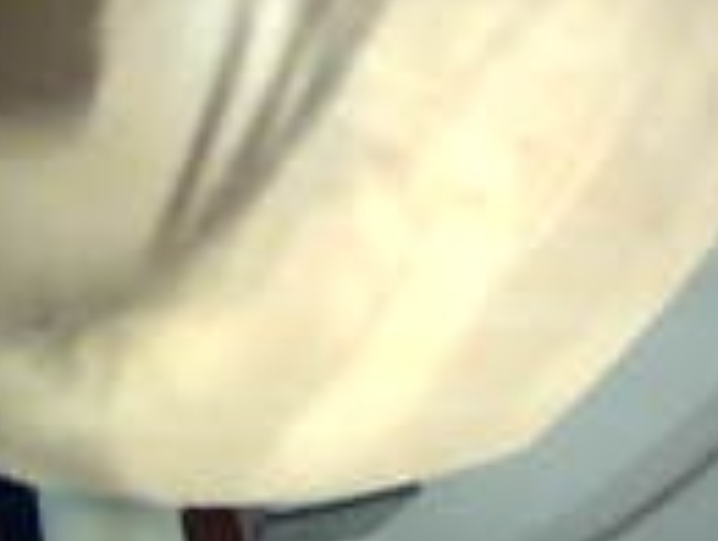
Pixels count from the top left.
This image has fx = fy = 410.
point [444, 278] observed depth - 150 millimetres.
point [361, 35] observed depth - 80 millimetres.
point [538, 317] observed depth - 199 millimetres.
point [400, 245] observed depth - 130 millimetres.
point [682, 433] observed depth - 618 millimetres.
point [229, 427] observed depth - 181 millimetres.
